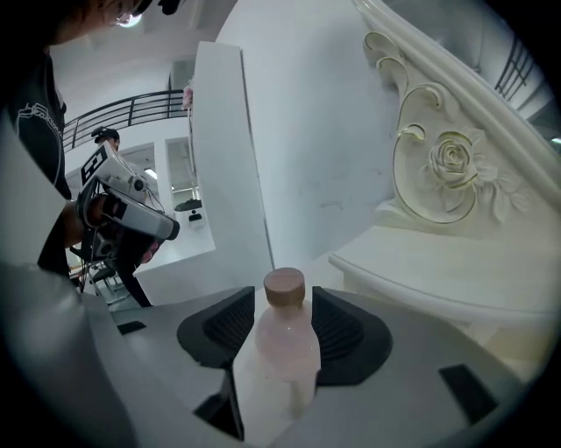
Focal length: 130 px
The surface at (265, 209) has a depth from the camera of 60.6 centimeters.
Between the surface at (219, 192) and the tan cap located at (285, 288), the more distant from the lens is the surface at (219, 192).
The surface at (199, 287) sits 49.0 centimeters from the camera.
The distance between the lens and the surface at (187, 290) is 46.0 centimeters.
